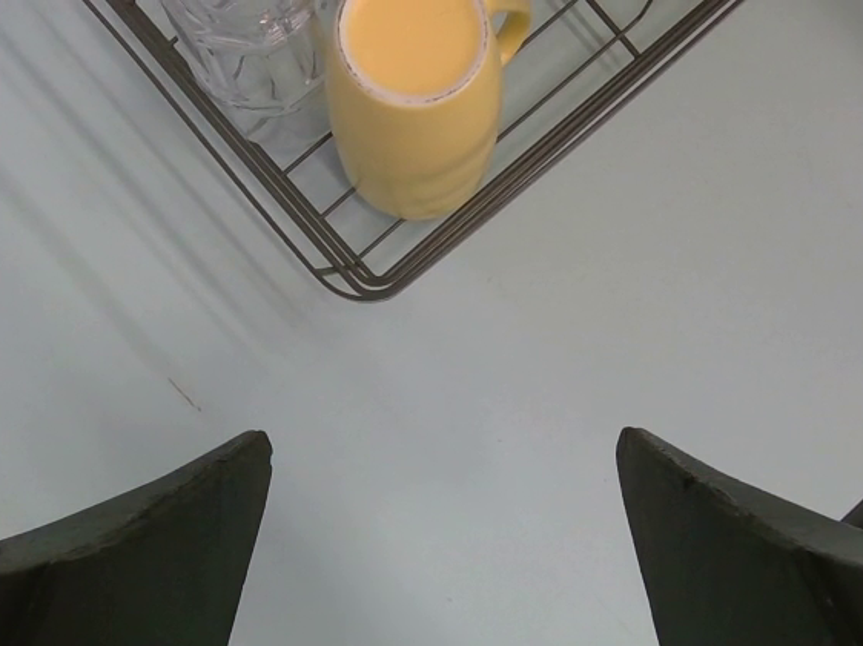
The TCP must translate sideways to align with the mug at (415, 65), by 0.9 centimetres left.
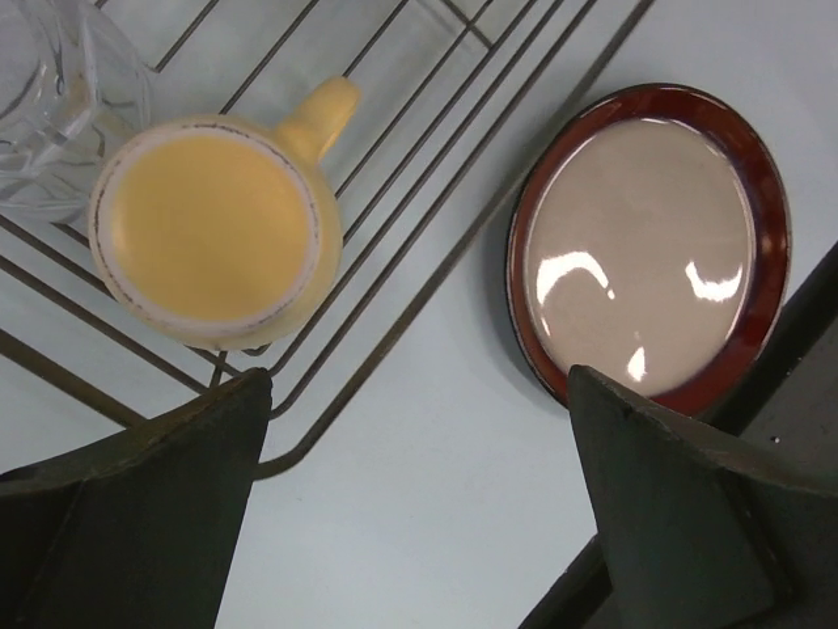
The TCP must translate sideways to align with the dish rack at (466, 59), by 2.5 centimetres right.
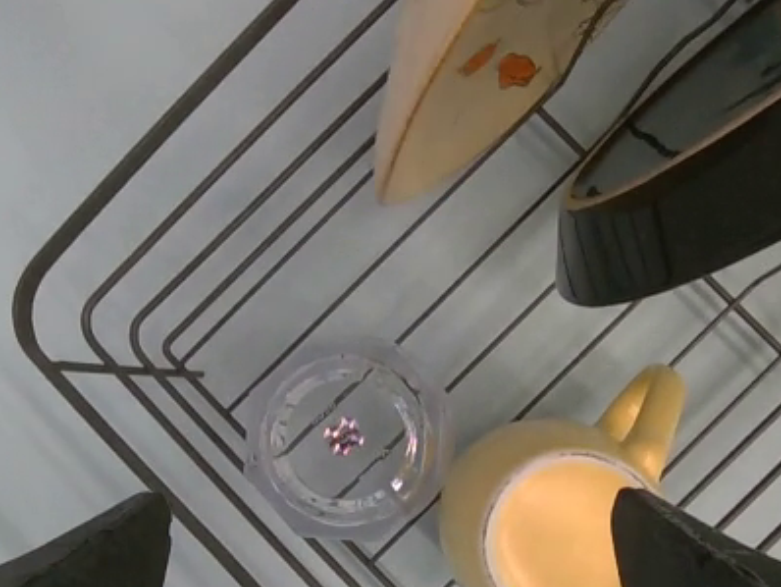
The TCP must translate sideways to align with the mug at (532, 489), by 4.3 centimetres right.
